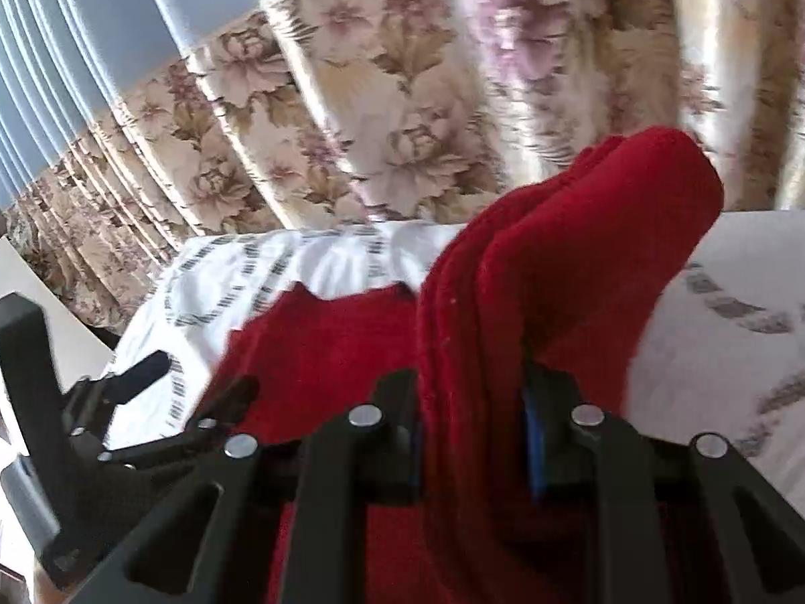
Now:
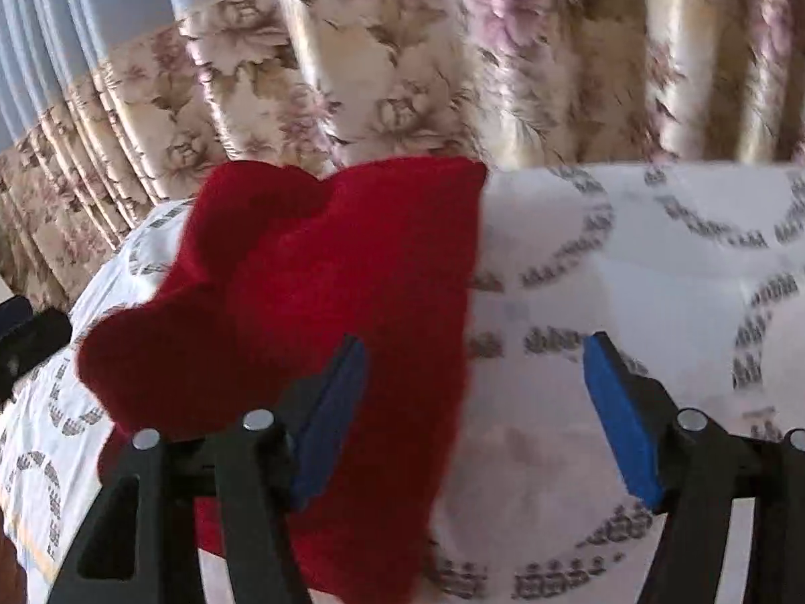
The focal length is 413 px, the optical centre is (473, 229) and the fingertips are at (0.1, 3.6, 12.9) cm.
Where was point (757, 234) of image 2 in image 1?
[781, 316]
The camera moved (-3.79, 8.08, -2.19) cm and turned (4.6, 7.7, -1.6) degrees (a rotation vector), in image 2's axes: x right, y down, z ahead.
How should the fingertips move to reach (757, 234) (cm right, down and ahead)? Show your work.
Same point in image 1: (781, 316)
Lens distortion: too large to triangulate
Estimated depth ≈ 26.5 cm
Right of the camera ≈ 22.0 cm
Down from the camera ≈ 0.3 cm
Offset = (right, down, depth) − fingertips = (22.0, 0.3, 26.5) − (0.1, 3.6, 12.9) = (21.9, -3.3, 13.6) cm
Between the fingers? no
